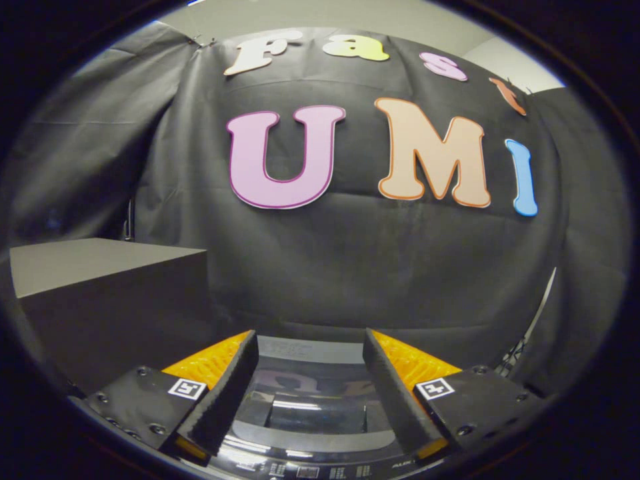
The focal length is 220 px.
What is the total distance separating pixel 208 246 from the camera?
1.733 feet

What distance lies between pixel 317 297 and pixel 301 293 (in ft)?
0.130

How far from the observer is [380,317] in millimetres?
510

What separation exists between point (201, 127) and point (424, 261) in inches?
29.02

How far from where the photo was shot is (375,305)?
50.9 centimetres

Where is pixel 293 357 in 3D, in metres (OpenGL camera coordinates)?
(-0.046, -0.235, -0.328)

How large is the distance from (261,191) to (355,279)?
32.9cm

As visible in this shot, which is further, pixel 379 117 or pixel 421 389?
pixel 379 117

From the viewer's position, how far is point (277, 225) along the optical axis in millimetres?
510

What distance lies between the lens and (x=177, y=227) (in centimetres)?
50.7

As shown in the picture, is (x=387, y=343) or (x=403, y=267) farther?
(x=403, y=267)

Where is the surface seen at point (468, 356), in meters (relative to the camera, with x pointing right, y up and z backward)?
(0.492, -0.430, -0.489)

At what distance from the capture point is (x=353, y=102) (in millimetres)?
447

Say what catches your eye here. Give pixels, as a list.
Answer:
- thin pale strip (543, 307)

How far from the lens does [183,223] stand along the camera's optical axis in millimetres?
513

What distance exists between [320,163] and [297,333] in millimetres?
496

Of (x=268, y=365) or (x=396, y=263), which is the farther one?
(x=396, y=263)

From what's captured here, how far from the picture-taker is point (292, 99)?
1.500 ft
